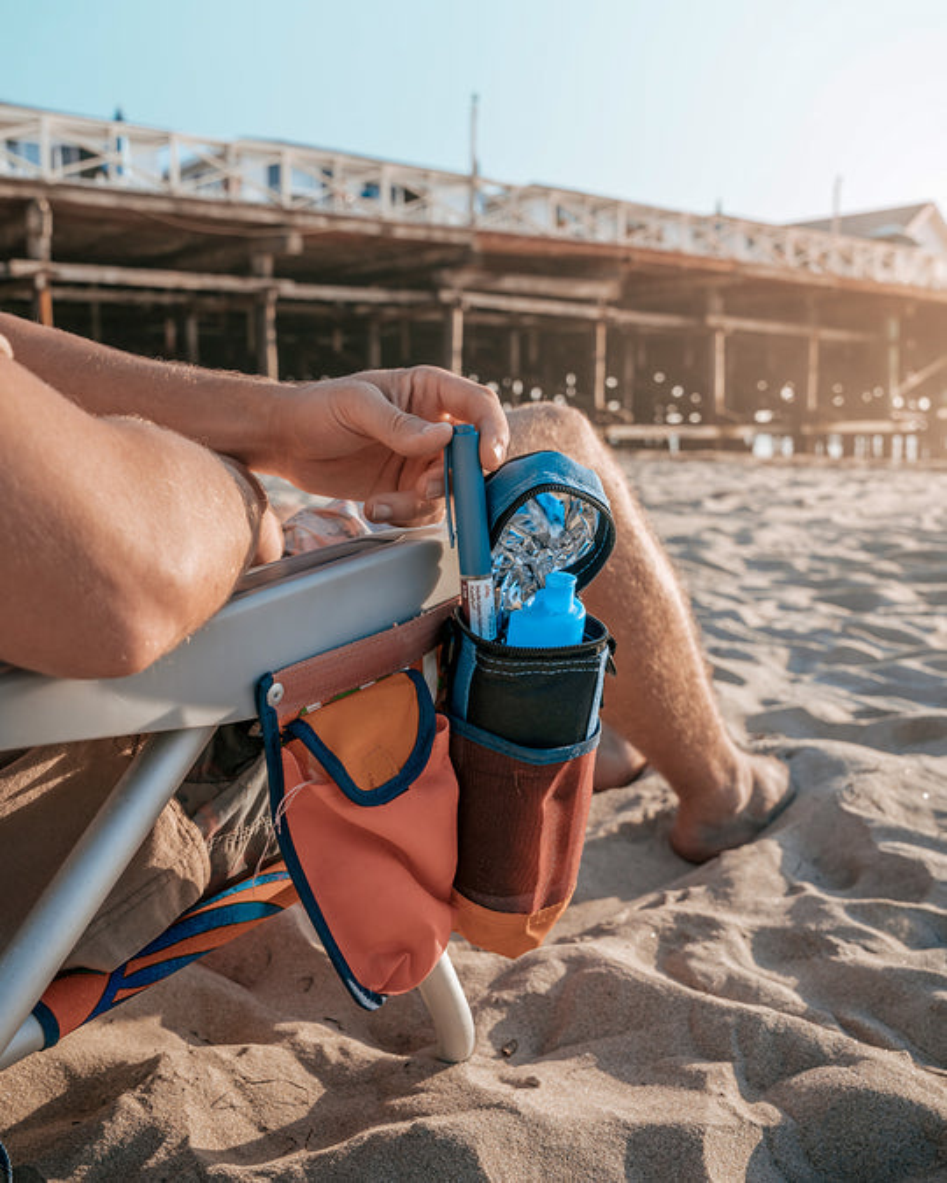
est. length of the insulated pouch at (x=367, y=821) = 0.21 metres
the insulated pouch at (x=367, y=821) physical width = 0.11 metres
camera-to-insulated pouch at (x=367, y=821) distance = 0.89 metres
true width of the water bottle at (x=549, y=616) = 0.05 metres
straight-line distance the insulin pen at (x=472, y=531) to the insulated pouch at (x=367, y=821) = 0.19 metres
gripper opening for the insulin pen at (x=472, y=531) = 0.02 metres
